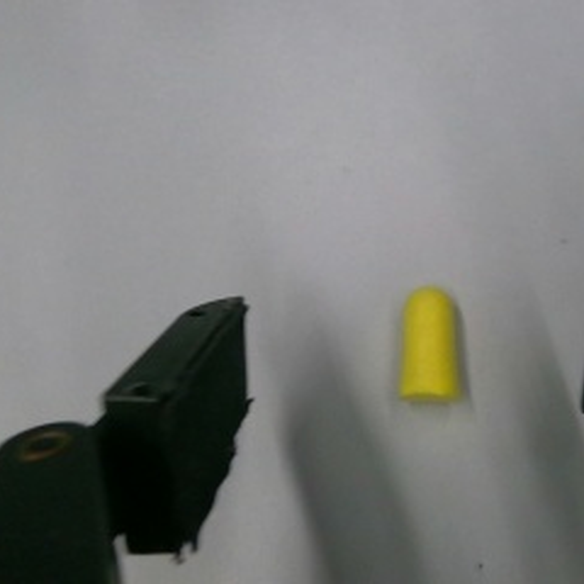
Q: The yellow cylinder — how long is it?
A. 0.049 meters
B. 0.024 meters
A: B. 0.024 meters
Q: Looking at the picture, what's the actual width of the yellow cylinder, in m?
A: 0.011 meters
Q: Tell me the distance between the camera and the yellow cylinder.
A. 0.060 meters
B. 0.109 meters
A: B. 0.109 meters
